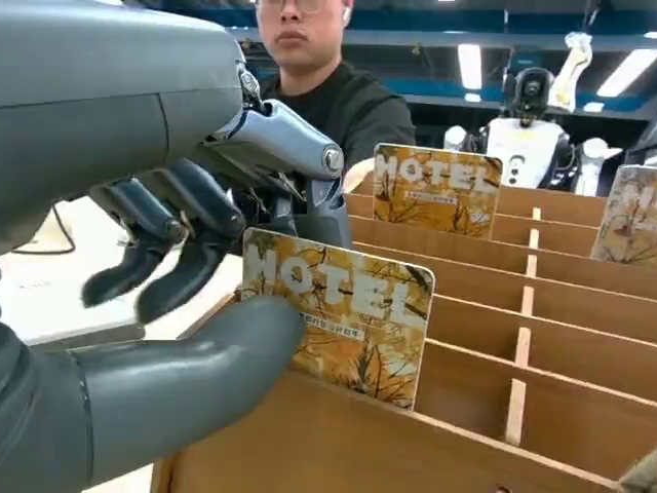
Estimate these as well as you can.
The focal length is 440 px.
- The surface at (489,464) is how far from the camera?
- From the lens, the surface at (489,464) is about 4.6 in away.
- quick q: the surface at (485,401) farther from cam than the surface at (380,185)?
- nope
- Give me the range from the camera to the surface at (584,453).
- From the lens, the surface at (584,453) is about 5.4 in away.
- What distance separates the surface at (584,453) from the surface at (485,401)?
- The vector from the surface at (584,453) to the surface at (485,401) has a length of 1.2 in.
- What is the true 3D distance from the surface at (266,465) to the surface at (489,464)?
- Between the surface at (266,465) and the surface at (489,464), the distance is 2.7 in.
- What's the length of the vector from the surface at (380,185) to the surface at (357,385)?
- distance from the surface at (380,185) to the surface at (357,385) is roughly 4.4 in
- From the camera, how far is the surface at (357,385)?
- The surface at (357,385) lies at roughly 5.1 in from the camera.
